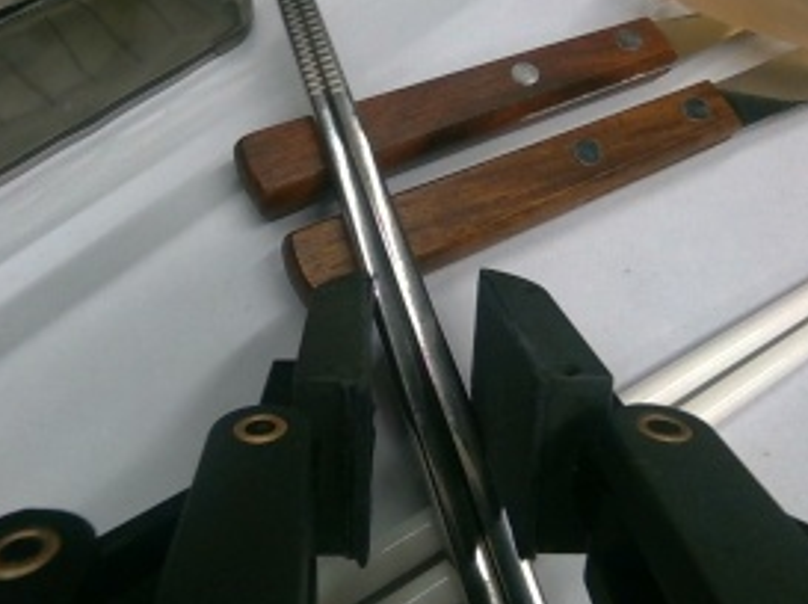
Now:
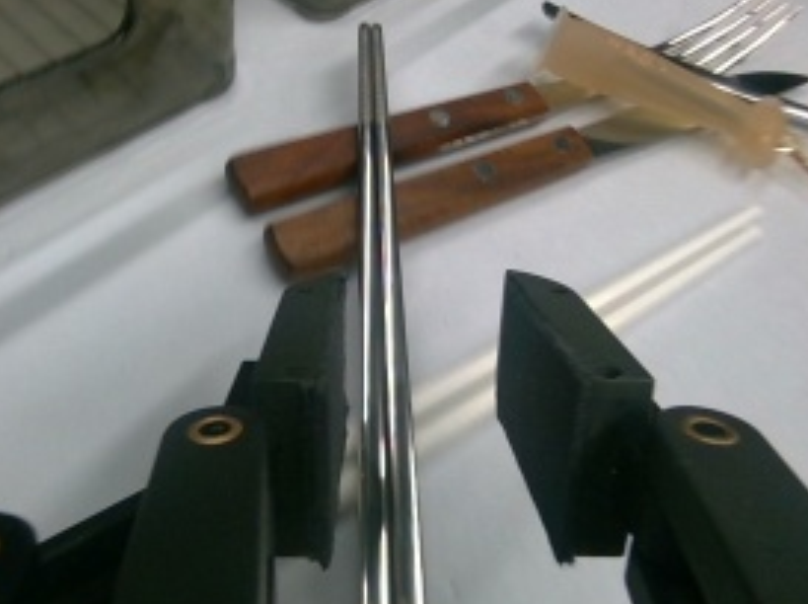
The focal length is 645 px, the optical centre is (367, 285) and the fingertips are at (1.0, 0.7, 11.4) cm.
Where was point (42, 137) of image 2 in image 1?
[2, 111]
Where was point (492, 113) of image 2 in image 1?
[598, 65]
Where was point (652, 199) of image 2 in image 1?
out of view
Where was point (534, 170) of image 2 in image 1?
[655, 146]
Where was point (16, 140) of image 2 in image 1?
out of view
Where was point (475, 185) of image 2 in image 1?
[572, 170]
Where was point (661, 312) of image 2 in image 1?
out of view
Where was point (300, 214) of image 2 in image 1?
[331, 217]
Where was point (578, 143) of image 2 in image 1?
[718, 105]
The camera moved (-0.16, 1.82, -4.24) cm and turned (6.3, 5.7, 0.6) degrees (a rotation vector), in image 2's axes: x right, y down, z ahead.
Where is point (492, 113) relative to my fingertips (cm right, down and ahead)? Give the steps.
In image 1: (598, 65)
Lens distortion: small
Without the rotation = (598, 65) rotated by (-6.3, -5.7, -0.6) degrees = (520, 145)
Disparity in y = 145 - 113 = 32 px
Pixels from centre = 145 - 285 = -140 px
Depth = (focal length * move down - pixels from centre * move ahead) / disparity = (645 * 1.82 - (-140) * (-4.24)) / 32 = (1173.9 - 593.6) / 32 = 580.3 / 32 = 18.1 cm
Right of the camera = (x - centre x) * depth / focal length = (492 - 367) * 18.1 / 645 = 3.5 cm
Down from the camera = (y - centre y) * depth / focal length = (113 - 285) * 18.1 / 645 = -4.8 cm
Offset = (right, down, depth) - fingertips = (3.5, -4.8, 18.1) - (1.0, 0.7, 11.4) = (2.5, -5.5, 6.7) cm
Between the fingers? no
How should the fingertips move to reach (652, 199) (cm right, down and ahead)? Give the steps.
In image 1: out of view, so can't triangulate
Estimated depth: about 19.0 cm
Right of the camera = (x - centre x) * depth / focal length = (652 - 367) * 19.0 / 645 = 8.4 cm
Down from the camera = (y - centre y) * depth / focal length = (199 - 285) * 19.0 / 645 = -2.5 cm
Offset = (right, down, depth) - fingertips = (8.4, -2.5, 19.0) - (1.0, 0.7, 11.4) = (7.4, -3.2, 7.6) cm
Between the fingers? no
